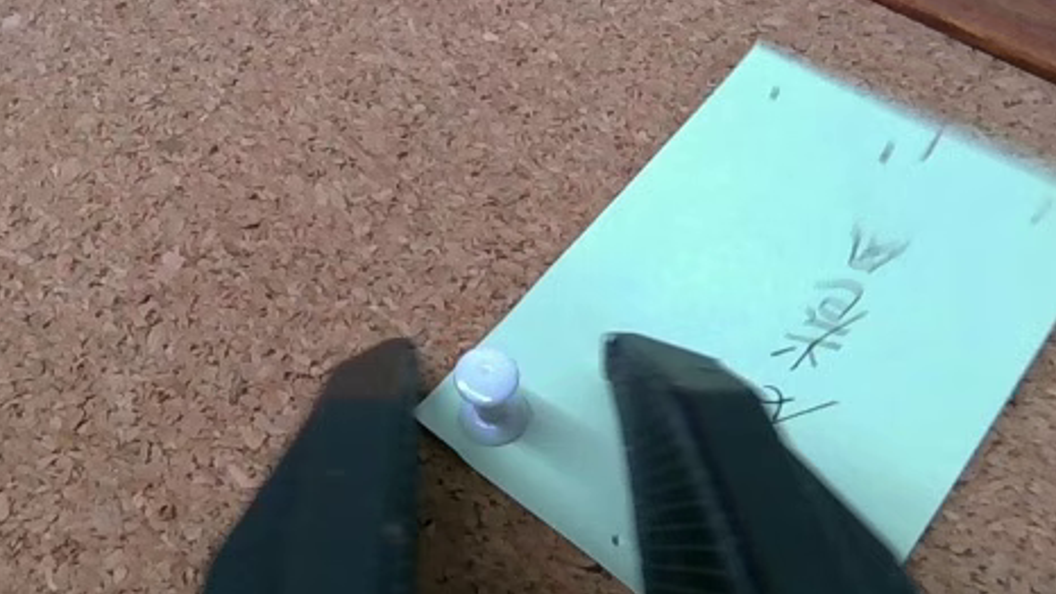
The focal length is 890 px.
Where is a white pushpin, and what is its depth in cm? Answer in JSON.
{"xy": [488, 377], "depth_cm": 9.3}
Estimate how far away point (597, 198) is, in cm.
12.1
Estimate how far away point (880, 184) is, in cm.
12.1
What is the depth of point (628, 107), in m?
0.131
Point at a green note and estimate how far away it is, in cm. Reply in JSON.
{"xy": [875, 264], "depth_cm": 11.3}
